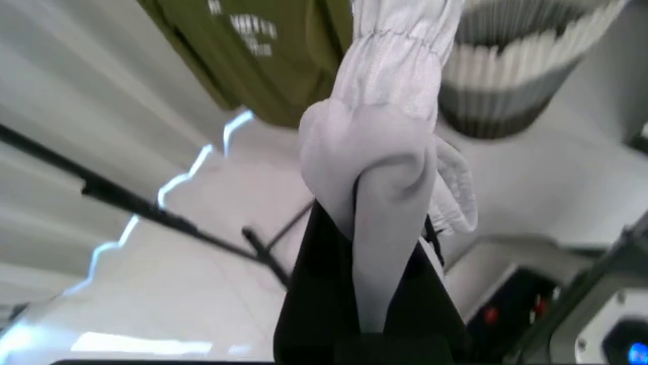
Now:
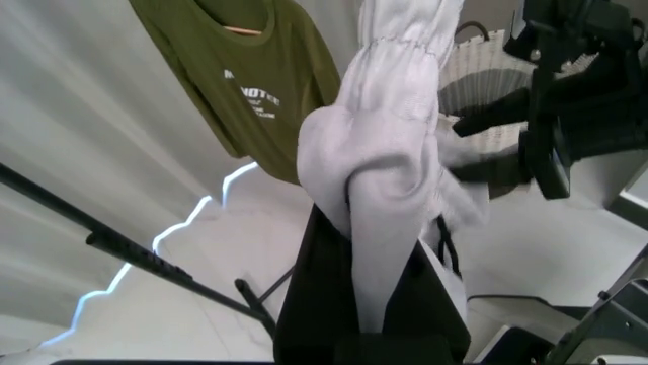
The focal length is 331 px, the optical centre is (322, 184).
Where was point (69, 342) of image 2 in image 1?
[88, 291]
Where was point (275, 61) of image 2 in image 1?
out of view
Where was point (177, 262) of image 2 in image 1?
[183, 213]
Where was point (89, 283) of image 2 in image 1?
[100, 235]
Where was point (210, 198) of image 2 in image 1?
[211, 147]
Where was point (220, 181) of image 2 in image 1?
[220, 130]
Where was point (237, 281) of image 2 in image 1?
[244, 229]
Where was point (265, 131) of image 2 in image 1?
[260, 70]
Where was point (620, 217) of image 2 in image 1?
[642, 153]
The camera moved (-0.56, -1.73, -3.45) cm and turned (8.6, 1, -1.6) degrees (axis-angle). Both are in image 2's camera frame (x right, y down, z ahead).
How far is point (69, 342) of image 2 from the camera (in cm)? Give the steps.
Match in image 1: (88, 291)
Lens distortion: small
With the camera's turn undone = (88, 291) rotated by (-8.6, -1, 1.6) degrees = (60, 344)
Shift in x = 60 − 69 = -9 px, too small to triangulate
Estimated depth ≈ 133.7 cm
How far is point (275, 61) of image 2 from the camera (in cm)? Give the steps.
Match in image 1: out of view, so can't triangulate
Estimated depth ≈ 53.6 cm
